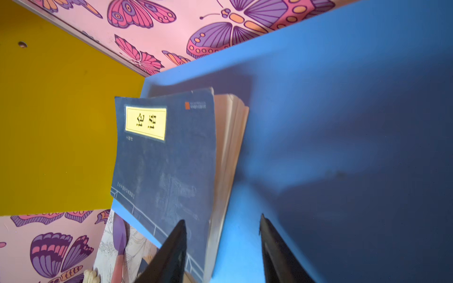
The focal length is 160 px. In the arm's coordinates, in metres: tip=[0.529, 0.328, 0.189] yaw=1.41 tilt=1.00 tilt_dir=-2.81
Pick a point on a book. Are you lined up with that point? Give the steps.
Book: at (181, 132)
Where the gripper would land, going straight down: (244, 224)
Error right in the picture ≈ -0.033 m
Error up in the picture ≈ 0.064 m
Picture right, in the arm's axes = (cos(yaw), sin(yaw)) = (cos(1.41), sin(1.41)) = (0.160, 0.987)
Picture up, in the arm's axes = (-sin(yaw), cos(yaw)) = (-0.987, 0.160)
Move = error right × picture right + error up × picture up = -0.033 × (0.160, 0.987) + 0.064 × (-0.987, 0.160) = (-0.068, -0.022) m
Goal = tip + move = (0.529, 0.328) + (-0.068, -0.022) = (0.461, 0.306) m
Length of the move = √((-0.068)² + (-0.022)²) = 0.071 m
Lined up (within 0.02 m)? 0.071 ≥ 0.02, so no
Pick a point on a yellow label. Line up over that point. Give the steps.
Yellow label: at (145, 120)
Where the gripper would land, going straight down: (244, 224)
Error right in the picture ≈ -0.094 m
Error up in the picture ≈ 0.091 m
Picture right, in the arm's axes = (cos(yaw), sin(yaw)) = (cos(1.41), sin(1.41)) = (0.160, 0.987)
Picture up, in the arm's axes = (-sin(yaw), cos(yaw)) = (-0.987, 0.160)
Move = error right × picture right + error up × picture up = -0.094 × (0.160, 0.987) + 0.091 × (-0.987, 0.160) = (-0.105, -0.078) m
Goal = tip + move = (0.529, 0.328) + (-0.105, -0.078) = (0.424, 0.250) m
Length of the move = √((-0.105)² + (-0.078)²) = 0.131 m
Lined up before the move (within 0.02 m)? 0.131 ≥ 0.02, so no
